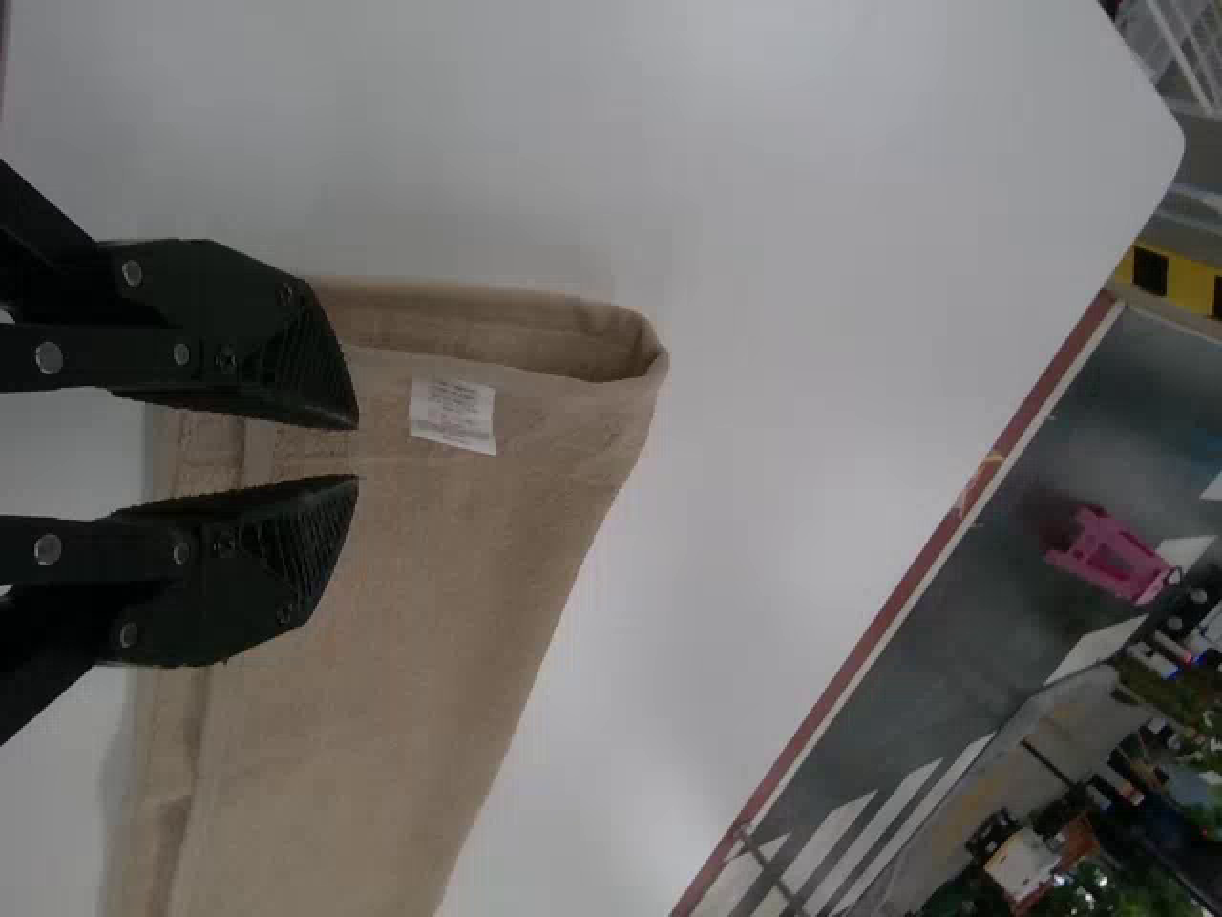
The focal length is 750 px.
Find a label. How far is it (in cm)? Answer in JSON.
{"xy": [453, 413], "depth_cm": 26.1}
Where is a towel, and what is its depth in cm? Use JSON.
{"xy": [442, 554], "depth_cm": 31.2}
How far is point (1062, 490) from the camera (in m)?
3.479
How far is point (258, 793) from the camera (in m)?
0.334
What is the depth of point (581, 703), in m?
0.456
